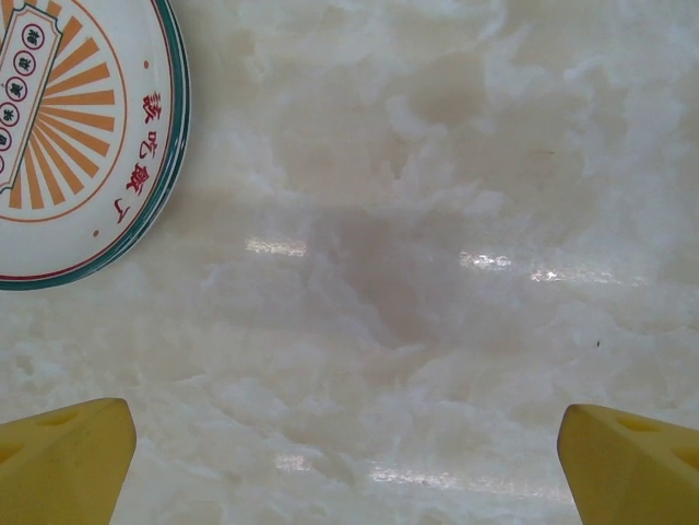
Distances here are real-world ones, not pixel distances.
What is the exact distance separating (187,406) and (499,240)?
0.664 ft

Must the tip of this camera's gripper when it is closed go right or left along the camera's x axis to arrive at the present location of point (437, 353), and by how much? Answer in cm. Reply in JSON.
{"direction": "right", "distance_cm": 5.1}

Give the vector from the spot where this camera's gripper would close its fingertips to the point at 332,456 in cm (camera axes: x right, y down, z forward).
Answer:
(-0.6, 7.7, 15.7)

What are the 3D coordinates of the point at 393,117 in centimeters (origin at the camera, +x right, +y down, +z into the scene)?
(2.6, -7.6, 21.9)

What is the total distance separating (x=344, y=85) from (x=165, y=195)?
10.6cm

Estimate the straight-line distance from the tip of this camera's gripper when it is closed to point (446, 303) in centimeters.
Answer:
14.8

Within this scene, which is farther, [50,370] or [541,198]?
[50,370]

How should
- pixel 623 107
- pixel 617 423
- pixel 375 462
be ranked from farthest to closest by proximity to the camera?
pixel 375 462 > pixel 623 107 > pixel 617 423

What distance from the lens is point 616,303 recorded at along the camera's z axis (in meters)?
0.221

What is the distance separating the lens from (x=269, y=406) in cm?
25.0

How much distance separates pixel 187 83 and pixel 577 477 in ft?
0.694

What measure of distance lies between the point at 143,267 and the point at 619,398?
273 millimetres

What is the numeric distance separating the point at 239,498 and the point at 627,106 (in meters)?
0.303

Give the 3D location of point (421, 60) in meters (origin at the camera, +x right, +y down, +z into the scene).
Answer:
(0.039, -0.102, 0.213)

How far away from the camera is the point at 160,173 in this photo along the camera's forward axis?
0.209 metres

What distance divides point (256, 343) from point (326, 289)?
2.05 inches

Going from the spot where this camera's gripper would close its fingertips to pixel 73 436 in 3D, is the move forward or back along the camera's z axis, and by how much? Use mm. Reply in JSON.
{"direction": "back", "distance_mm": 18}

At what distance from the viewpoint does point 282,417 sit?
251mm

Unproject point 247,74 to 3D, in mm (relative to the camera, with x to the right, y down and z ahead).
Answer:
(-49, -100, 223)

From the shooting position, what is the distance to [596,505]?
3.23 inches

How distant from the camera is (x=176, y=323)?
249 mm

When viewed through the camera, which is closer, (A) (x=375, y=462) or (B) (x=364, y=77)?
(B) (x=364, y=77)

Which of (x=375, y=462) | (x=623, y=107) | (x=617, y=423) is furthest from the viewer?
(x=375, y=462)

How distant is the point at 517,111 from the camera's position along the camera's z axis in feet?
0.695

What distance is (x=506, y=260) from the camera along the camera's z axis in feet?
0.734

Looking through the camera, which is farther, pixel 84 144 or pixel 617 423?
pixel 84 144

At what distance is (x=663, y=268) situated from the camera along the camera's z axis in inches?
8.50
